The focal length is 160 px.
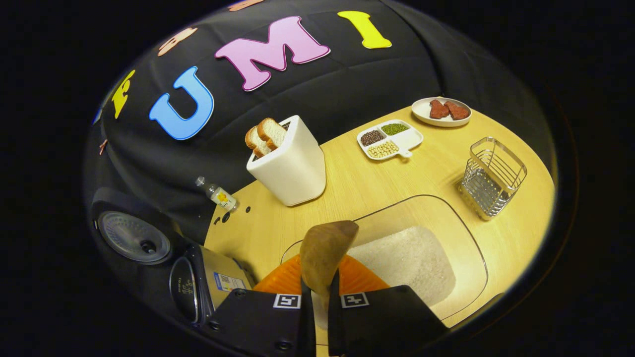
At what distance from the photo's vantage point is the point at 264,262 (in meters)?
0.309

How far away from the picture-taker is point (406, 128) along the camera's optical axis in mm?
372

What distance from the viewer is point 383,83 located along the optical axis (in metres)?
0.504

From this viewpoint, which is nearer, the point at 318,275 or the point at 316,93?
the point at 318,275

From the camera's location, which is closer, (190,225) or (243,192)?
(243,192)

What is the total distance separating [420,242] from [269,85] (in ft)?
2.079

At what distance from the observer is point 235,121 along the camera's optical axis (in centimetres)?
48.3

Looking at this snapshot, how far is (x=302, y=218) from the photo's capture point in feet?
1.167

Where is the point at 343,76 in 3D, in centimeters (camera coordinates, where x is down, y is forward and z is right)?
(-45.2, 46.5, 9.4)

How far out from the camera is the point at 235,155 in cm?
57.0

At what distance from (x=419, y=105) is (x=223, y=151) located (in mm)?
758

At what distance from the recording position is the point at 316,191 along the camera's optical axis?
0.359 m

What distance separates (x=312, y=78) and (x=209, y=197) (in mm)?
599

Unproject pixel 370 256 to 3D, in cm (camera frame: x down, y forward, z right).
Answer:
(12.8, 20.6, 7.9)

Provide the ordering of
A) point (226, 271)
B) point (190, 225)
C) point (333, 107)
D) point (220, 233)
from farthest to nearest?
point (190, 225)
point (333, 107)
point (220, 233)
point (226, 271)

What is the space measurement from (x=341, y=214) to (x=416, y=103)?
491mm

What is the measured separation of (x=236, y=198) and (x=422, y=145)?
0.675 meters

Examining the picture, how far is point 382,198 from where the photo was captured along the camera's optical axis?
0.948 feet

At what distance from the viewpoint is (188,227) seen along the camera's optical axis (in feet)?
2.364

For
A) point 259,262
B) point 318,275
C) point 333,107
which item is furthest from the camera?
point 333,107

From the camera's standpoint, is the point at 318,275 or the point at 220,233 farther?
the point at 220,233

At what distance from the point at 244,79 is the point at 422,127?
0.602 m

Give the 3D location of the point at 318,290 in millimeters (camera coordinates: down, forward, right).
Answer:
(74, 74, 0)
